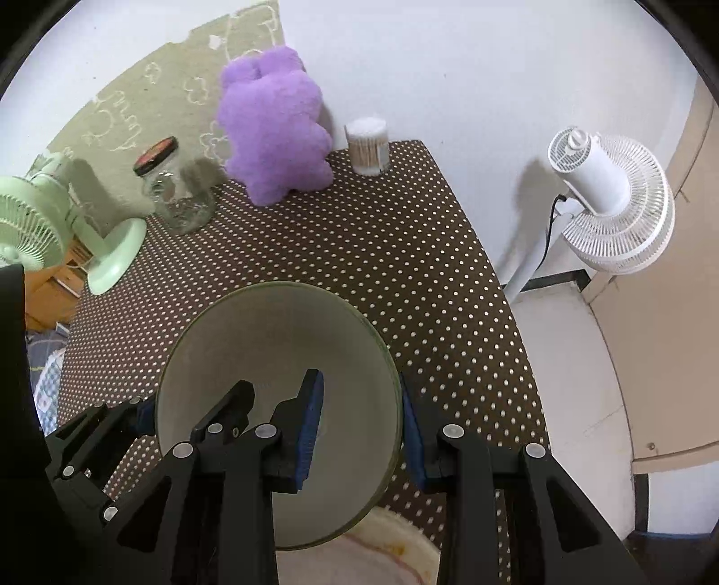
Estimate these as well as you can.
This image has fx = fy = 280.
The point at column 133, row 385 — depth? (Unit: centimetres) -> Estimated at 24.4cm.
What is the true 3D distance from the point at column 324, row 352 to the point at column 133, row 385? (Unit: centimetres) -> Approximately 28.3cm.
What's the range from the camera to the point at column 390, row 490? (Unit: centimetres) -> Roughly 17.9cm from the viewpoint.
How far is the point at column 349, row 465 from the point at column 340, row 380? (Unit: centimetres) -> Just about 4.3cm.
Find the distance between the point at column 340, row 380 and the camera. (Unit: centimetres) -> That's 13.5cm.
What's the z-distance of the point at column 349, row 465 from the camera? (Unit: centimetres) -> Close to 10.9cm.
